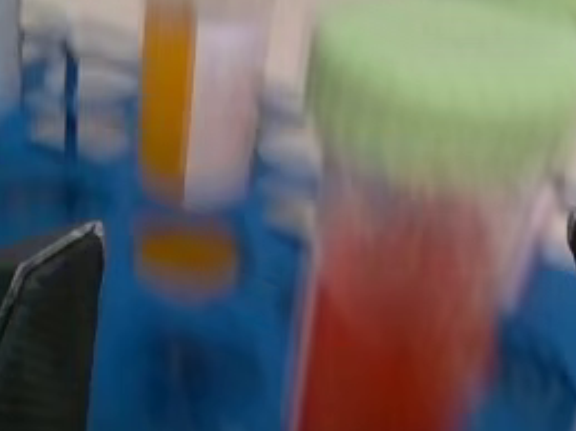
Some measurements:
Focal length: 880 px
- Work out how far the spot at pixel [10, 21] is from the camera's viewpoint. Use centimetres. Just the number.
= 22.1
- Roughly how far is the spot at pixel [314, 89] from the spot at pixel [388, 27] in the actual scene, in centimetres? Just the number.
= 1.2
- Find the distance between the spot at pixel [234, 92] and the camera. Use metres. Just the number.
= 0.198
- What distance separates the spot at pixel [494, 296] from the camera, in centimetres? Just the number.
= 11.9
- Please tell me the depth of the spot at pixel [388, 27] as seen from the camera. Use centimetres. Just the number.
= 11.0
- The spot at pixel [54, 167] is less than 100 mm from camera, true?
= no
